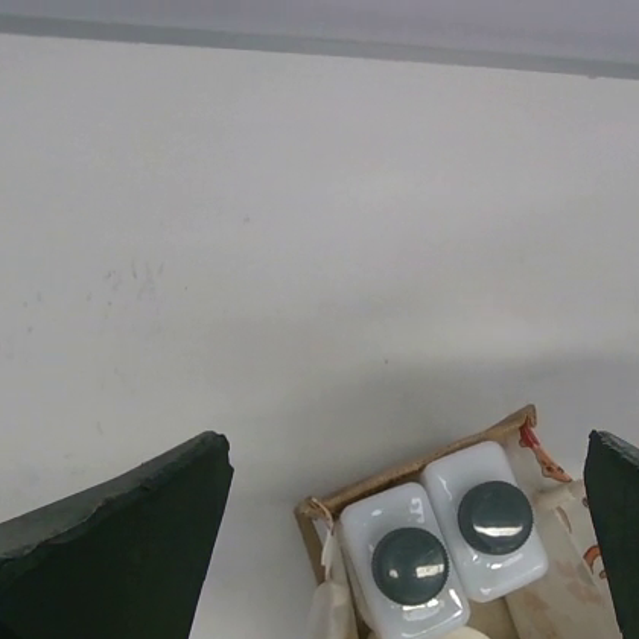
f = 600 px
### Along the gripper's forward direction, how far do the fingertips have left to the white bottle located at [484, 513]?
About 5.0 centimetres.

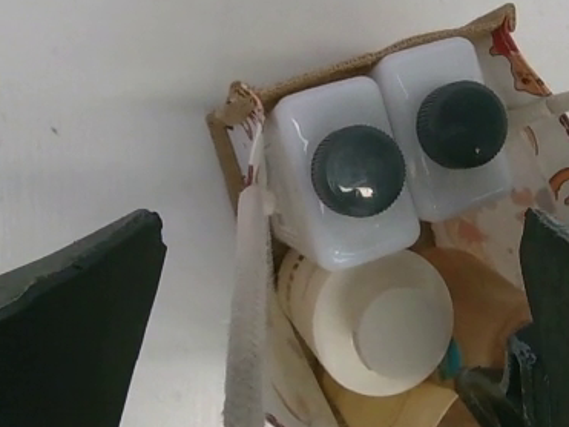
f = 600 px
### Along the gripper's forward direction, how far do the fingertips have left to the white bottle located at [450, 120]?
About 8.1 centimetres.

